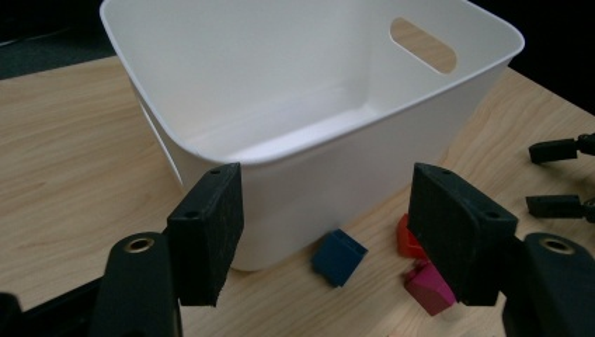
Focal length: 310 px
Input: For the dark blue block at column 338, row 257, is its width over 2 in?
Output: no
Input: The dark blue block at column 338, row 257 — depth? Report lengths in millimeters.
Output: 232 mm
